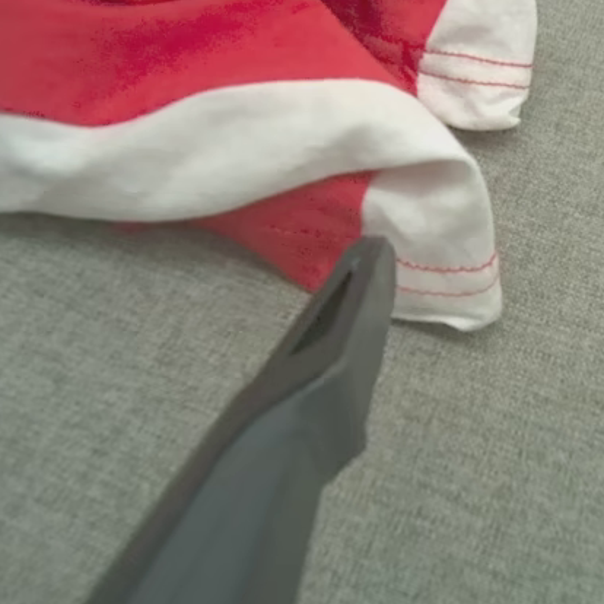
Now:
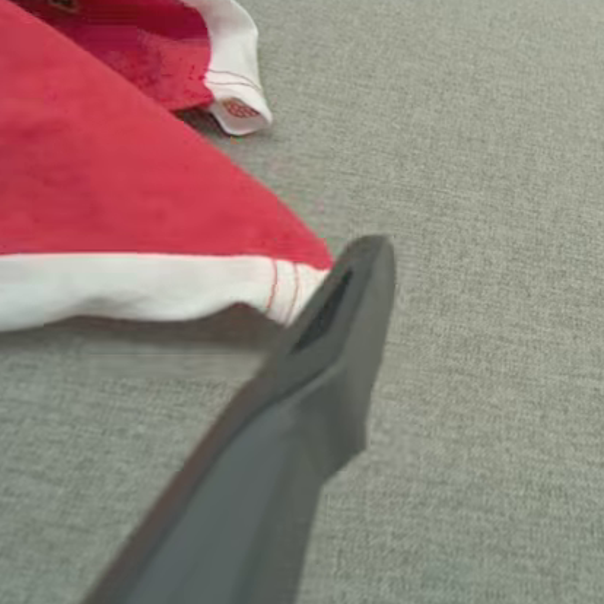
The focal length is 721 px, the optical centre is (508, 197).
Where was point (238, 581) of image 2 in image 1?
on the gripper
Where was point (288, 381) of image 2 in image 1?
on the gripper
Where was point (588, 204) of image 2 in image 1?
out of view
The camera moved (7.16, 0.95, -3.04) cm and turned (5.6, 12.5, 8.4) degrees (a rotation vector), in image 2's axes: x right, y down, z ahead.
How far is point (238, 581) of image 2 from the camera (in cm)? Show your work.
In image 1: it moves with the camera, so can't triangulate
Estimated depth ≈ 6.1 cm
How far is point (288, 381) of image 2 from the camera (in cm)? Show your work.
In image 1: it moves with the camera, so can't triangulate
Estimated depth ≈ 7.9 cm
